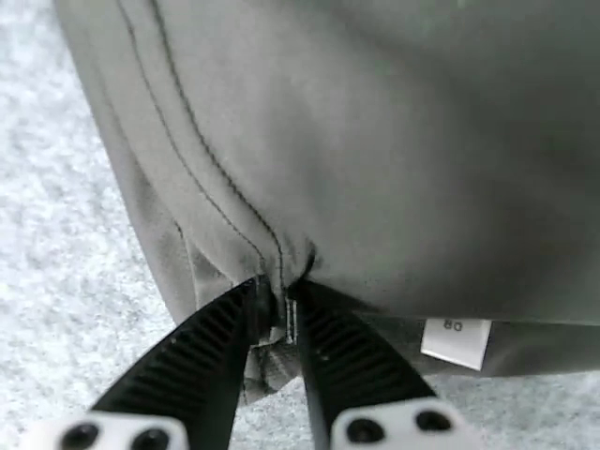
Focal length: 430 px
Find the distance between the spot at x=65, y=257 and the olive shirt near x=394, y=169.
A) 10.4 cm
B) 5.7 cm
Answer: A
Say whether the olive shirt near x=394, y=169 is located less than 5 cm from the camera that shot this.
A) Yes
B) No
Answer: B
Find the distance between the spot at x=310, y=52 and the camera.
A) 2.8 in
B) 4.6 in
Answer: B
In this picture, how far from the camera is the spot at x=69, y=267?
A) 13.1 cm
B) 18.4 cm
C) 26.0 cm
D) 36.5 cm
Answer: A
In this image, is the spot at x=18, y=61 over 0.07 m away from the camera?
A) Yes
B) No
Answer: A
